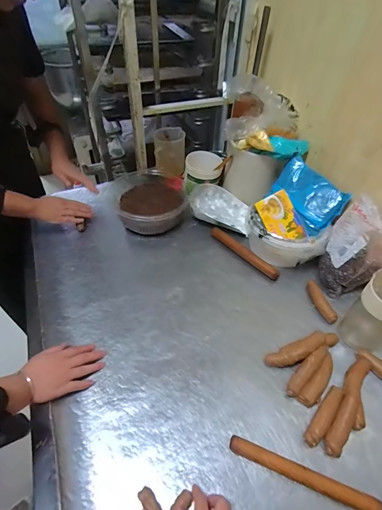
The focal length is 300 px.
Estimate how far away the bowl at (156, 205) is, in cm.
93.1
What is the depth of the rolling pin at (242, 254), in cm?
83.4
